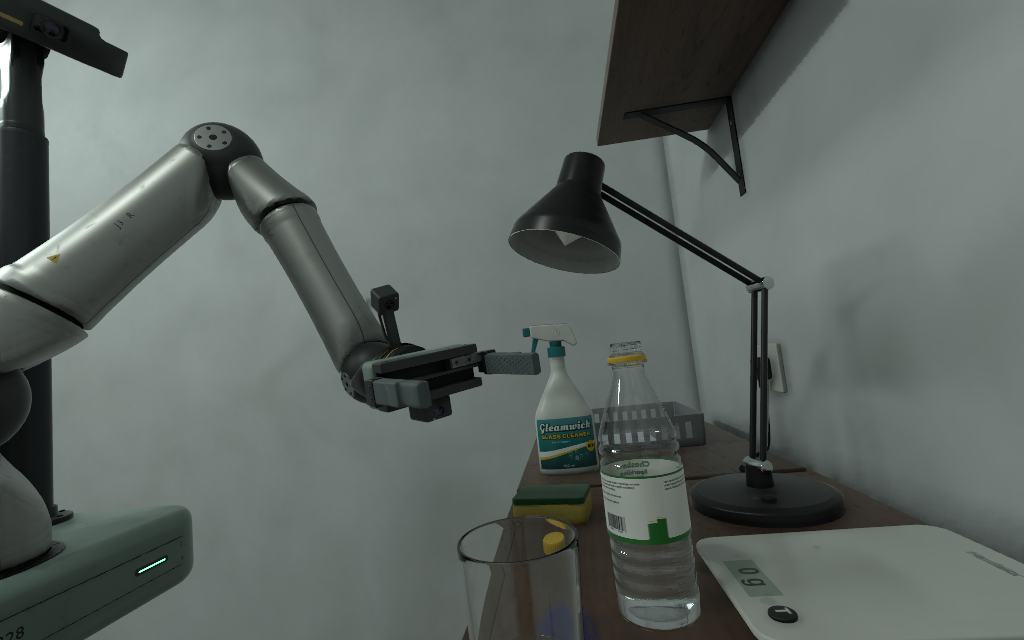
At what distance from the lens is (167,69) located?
1.605 metres

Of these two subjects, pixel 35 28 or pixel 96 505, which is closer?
pixel 35 28

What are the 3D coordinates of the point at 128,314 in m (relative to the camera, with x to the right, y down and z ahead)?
(-1.284, -0.018, 1.547)

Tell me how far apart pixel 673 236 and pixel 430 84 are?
1197 millimetres

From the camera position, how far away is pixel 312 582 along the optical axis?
4.601 ft

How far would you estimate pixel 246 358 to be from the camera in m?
1.485

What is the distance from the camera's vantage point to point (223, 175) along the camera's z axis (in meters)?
0.596

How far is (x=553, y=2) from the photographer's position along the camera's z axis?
57.45 inches

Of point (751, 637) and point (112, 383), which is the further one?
point (112, 383)

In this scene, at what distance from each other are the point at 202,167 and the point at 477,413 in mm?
977

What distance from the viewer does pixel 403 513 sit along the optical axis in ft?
4.549

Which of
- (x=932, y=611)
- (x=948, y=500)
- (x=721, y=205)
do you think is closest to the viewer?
(x=932, y=611)

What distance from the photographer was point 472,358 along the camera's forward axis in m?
0.493

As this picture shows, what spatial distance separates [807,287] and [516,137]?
3.324 ft

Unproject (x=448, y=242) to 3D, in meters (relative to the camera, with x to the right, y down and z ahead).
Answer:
(-0.197, -0.241, 1.437)

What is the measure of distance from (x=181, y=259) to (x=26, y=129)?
1.019 meters

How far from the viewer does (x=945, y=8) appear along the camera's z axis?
402mm

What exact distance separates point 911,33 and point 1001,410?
355 millimetres

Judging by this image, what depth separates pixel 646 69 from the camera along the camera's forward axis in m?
0.756

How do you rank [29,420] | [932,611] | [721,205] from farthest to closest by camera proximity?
1. [721,205]
2. [29,420]
3. [932,611]

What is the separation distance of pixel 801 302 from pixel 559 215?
0.445 meters

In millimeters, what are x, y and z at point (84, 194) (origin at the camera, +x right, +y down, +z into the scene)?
(-1484, -436, 1604)

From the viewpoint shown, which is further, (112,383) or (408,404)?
(112,383)
